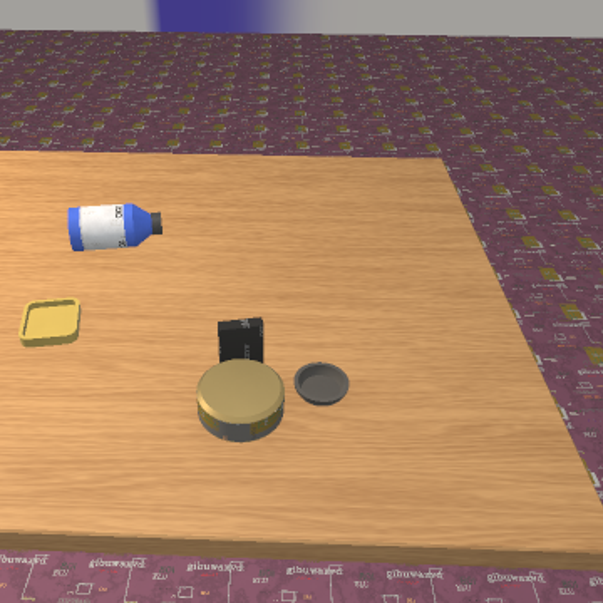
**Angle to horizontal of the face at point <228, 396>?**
0°

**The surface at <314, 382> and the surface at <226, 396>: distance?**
4.1 inches

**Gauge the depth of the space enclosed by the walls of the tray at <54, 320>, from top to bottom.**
0.3 inches

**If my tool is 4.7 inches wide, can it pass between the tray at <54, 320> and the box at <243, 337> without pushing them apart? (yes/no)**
yes

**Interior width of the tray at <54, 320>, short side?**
2.1 inches

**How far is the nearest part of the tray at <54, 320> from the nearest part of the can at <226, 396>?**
6.8 inches

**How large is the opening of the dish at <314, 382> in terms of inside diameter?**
1.9 inches

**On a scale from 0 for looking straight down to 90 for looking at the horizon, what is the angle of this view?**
52°

